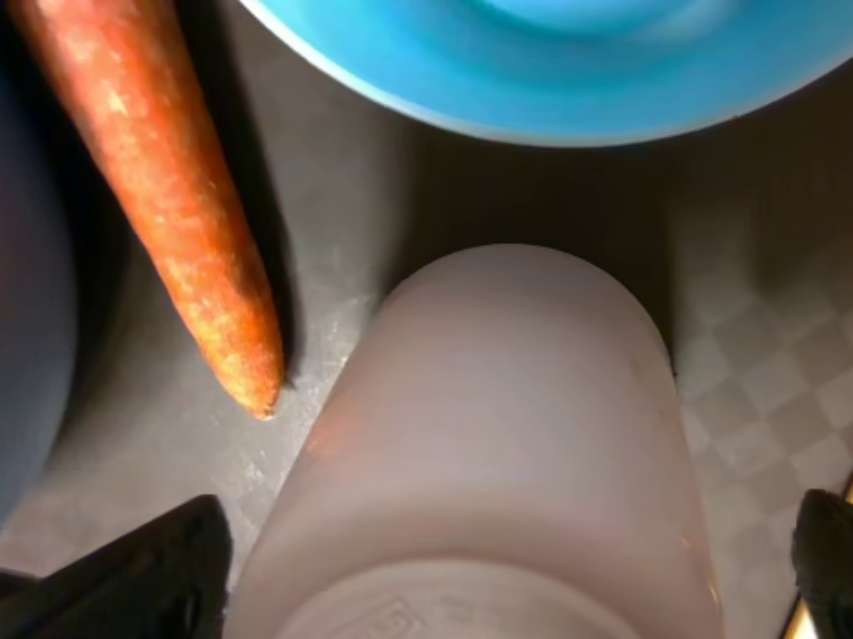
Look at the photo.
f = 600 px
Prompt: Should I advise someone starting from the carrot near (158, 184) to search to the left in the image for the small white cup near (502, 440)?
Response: no

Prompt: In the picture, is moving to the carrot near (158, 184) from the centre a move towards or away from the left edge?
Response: towards

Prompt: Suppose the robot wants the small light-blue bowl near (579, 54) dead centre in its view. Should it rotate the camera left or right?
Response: right

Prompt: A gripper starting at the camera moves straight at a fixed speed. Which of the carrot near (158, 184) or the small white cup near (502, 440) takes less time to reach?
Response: the small white cup

